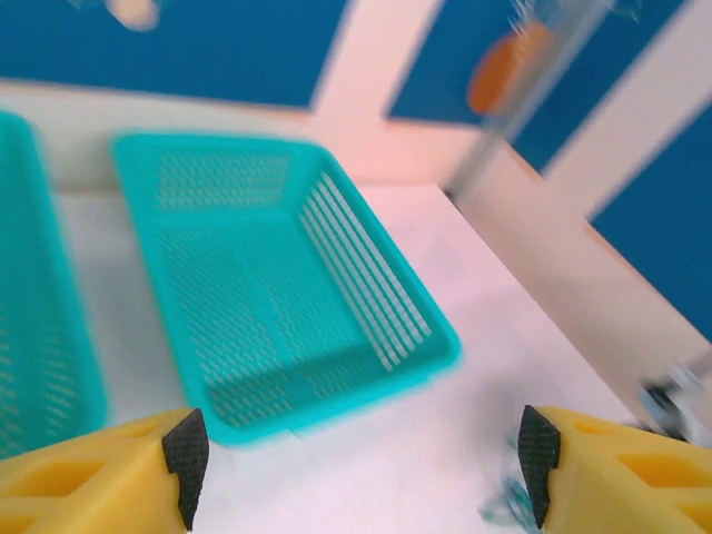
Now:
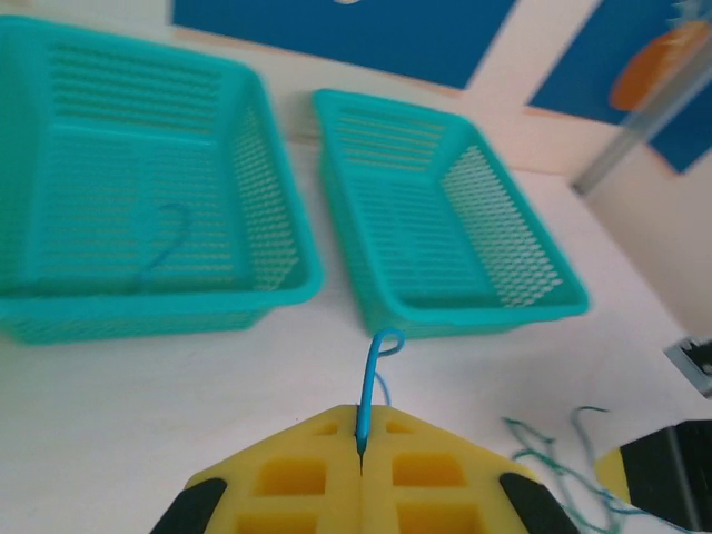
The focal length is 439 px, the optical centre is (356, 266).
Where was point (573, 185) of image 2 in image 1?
[445, 192]
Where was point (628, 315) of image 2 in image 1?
[510, 330]
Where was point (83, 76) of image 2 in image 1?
out of view
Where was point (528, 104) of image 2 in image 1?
[387, 114]
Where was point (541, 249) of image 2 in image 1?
[408, 296]
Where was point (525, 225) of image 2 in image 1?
[390, 268]
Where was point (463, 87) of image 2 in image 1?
[307, 105]
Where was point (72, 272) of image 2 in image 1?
out of view
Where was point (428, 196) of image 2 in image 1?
[285, 235]
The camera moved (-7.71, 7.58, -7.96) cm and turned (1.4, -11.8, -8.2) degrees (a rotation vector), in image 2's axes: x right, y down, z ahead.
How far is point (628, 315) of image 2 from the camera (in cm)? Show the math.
In image 1: (510, 330)
Lens distortion: small
Without the rotation = (510, 330) rotated by (-1.4, 11.8, 8.2) degrees = (609, 378)
Disparity in y = 378 - 315 = 63 px
Pixels from centre = 378 - 266 = 112 px
Depth = (focal length * move down - pixels from centre * move ahead) / disparity = (439 * 7.58 - 112 * (-7.96)) / 63 = (3327.62 - (-891.52)) / 63 = 4219.14 / 63 = 67.0 cm
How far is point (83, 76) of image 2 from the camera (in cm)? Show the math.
In image 1: out of view, so can't triangulate
Depth by eye: about 46.9 cm
